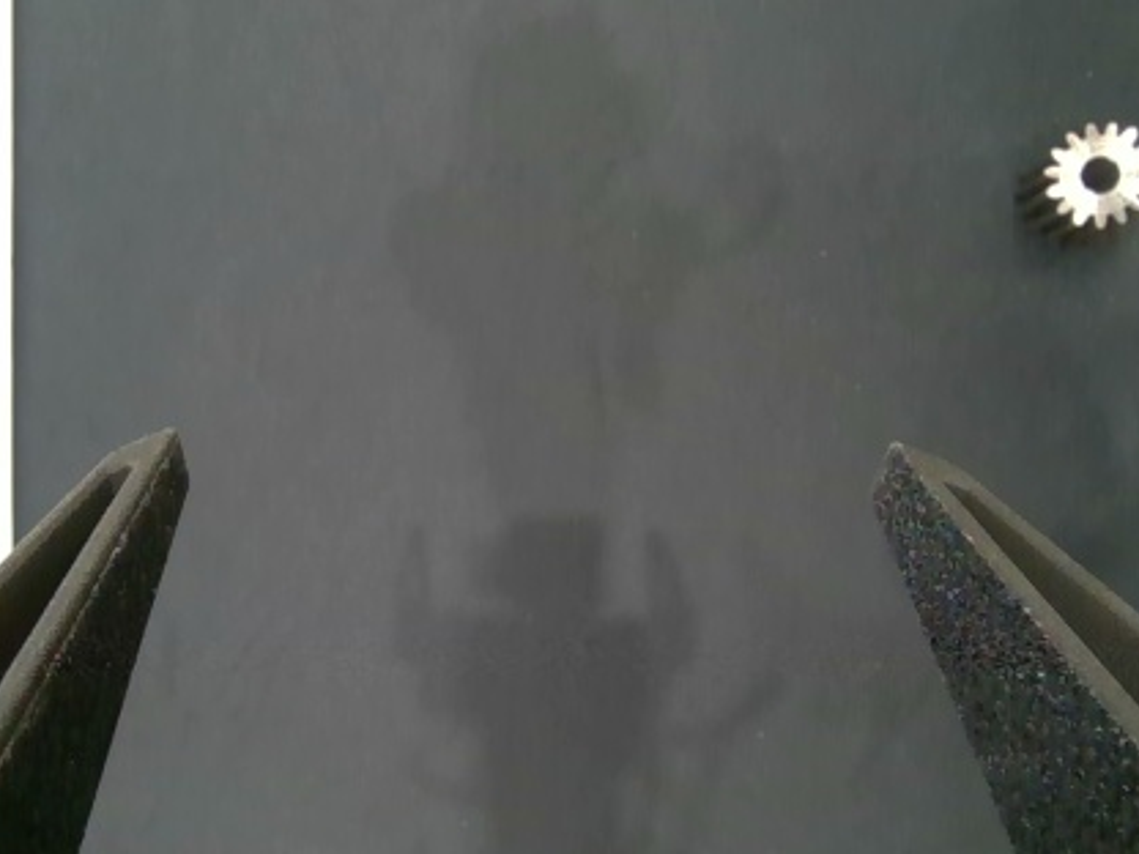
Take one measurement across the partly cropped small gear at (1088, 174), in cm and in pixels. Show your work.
True span ~ 4.0 cm
Endpoints: (1083, 133), (1096, 228)
Span in the image = sqrt((1096 - 1083)**2 + (228 - 133)**2) = 96 px
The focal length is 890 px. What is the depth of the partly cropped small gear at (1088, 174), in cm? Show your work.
Distance from the camera = focal length * true span / span in the image = 890 * 4.0 / 96 = 37.1 cm
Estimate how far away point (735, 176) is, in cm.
39.9
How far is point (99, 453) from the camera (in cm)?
42.9
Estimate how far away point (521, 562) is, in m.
0.409
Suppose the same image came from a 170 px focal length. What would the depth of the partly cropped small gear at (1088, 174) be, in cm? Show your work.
Distance from the camera = focal length * true span / span in the image = 170 * 4.0 / 96 = 7.1 cm
